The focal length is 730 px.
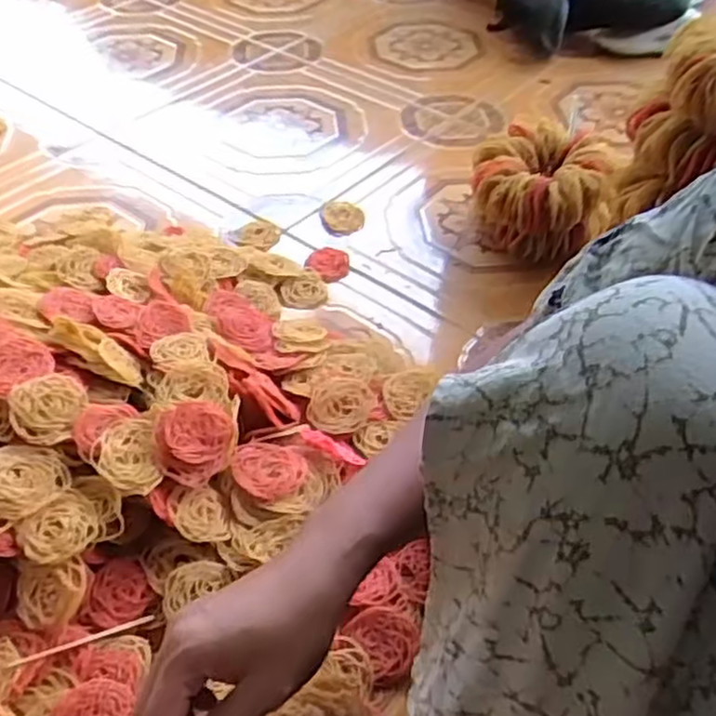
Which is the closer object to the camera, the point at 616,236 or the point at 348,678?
the point at 616,236

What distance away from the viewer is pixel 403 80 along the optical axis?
4.216 ft

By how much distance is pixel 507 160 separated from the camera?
2.895ft

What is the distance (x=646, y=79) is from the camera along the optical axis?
4.055ft

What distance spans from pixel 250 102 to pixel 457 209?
43.1 centimetres

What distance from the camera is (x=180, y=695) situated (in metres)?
0.349

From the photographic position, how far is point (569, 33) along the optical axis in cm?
133.3

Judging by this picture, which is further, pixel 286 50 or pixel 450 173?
pixel 286 50

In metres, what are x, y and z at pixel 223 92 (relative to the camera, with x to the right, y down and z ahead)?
(-0.231, -0.456, 1.260)

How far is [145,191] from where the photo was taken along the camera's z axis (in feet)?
3.481

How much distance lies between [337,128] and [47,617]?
88.5 centimetres

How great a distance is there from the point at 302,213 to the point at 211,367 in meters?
0.409

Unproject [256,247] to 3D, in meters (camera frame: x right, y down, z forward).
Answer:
(-0.133, -0.144, 0.958)

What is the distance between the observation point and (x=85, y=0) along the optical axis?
5.138 ft

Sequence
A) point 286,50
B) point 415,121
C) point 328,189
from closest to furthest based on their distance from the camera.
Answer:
1. point 328,189
2. point 415,121
3. point 286,50

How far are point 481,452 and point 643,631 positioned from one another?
72 millimetres

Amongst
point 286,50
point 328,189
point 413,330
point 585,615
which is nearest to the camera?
point 585,615

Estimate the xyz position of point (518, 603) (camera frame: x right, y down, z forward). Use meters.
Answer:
(0.052, 0.079, 0.237)

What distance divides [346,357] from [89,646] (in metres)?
0.372

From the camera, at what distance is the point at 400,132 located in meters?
1.199

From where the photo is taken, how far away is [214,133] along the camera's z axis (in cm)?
114.6

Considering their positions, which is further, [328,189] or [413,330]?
[328,189]

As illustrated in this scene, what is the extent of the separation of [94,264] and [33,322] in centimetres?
13.6
